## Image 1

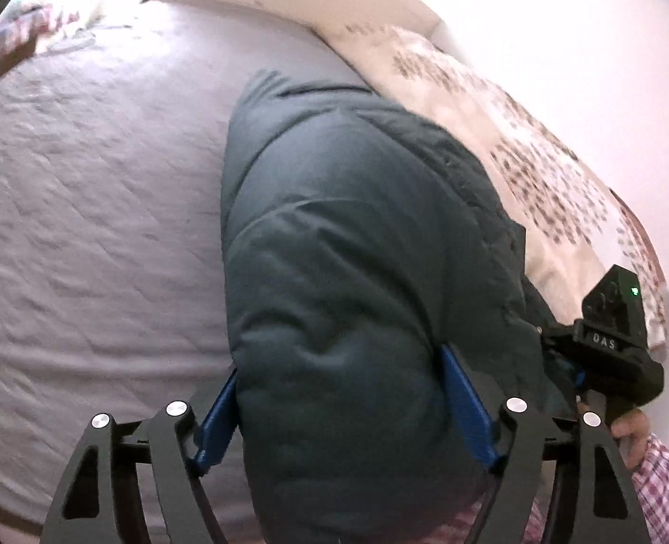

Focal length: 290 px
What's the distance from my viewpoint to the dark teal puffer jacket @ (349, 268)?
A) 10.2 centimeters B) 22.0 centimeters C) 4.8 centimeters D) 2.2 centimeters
A

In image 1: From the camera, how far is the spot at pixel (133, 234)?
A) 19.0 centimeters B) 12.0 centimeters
A

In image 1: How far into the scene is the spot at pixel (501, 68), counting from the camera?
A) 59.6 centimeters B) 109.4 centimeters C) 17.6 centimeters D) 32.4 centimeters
B

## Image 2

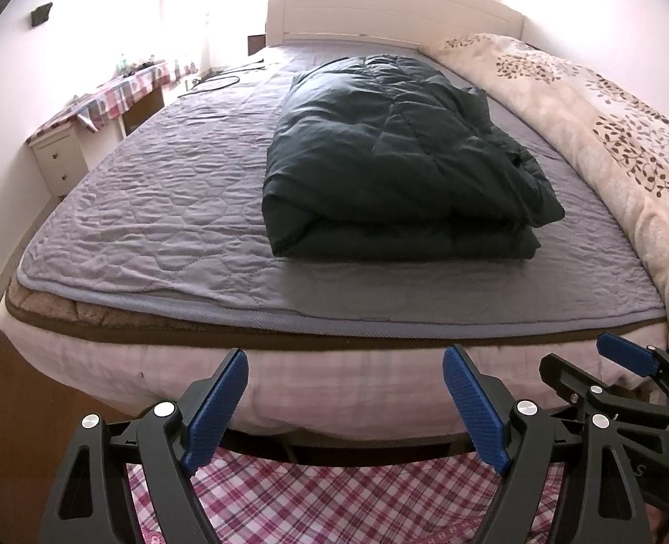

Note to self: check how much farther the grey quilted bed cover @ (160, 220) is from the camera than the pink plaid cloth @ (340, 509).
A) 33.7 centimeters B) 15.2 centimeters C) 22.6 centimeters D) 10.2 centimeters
D

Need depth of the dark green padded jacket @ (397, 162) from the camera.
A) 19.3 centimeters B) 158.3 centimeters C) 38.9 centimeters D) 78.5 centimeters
A

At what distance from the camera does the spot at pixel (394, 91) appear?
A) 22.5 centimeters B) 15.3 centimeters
A

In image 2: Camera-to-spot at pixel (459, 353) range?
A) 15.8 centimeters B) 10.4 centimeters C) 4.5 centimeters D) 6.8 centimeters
B

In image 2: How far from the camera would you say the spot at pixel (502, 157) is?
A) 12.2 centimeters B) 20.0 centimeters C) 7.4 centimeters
B

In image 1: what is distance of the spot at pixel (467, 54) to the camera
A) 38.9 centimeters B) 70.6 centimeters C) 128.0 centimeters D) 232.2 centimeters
C

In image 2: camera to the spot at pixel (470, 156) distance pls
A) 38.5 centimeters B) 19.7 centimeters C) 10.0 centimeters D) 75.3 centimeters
B

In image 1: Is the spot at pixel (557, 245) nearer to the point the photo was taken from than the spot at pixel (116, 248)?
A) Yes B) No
B

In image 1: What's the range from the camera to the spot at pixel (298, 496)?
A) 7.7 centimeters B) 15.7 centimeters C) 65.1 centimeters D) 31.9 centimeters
A

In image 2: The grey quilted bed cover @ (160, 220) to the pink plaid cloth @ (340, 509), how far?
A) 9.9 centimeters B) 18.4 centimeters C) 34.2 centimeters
C

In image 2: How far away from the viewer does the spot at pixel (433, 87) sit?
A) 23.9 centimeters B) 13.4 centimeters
A

